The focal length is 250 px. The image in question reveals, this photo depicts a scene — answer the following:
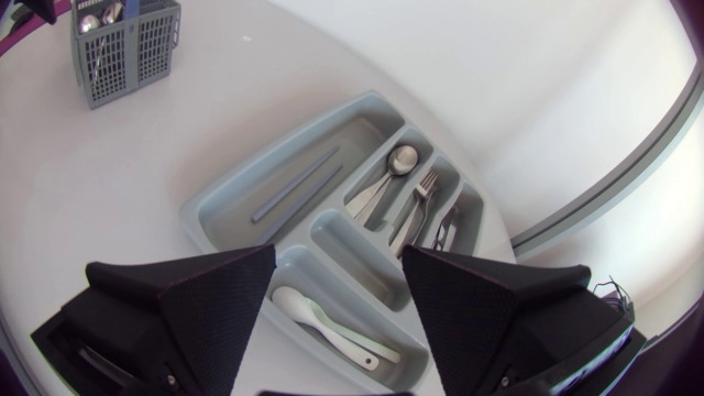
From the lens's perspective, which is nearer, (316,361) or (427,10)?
(316,361)

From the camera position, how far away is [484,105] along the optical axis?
1.844ft

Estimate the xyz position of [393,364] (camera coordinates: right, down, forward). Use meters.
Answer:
(0.055, 0.191, 0.213)

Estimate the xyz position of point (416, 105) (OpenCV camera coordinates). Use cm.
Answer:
(19.5, -21.1, 61.3)

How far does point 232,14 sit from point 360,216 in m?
0.579

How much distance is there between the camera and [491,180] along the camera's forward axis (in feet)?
2.208

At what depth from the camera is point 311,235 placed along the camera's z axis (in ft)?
0.829

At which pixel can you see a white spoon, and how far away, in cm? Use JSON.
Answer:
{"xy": [323, 323], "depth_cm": 21.1}

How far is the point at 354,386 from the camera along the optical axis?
191 mm

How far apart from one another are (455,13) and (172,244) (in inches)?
27.56

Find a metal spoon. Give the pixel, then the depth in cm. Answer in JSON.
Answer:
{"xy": [396, 165], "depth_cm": 38.6}

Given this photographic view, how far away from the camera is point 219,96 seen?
0.317m

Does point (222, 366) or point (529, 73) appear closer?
point (222, 366)

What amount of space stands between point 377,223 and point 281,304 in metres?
0.137

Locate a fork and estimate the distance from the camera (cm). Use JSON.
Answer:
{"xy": [420, 195], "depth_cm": 38.8}

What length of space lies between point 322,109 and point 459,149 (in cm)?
38.9

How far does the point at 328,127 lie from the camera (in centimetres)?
34.3

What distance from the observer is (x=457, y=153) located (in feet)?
1.879

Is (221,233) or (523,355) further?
(221,233)

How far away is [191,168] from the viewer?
24.1 centimetres
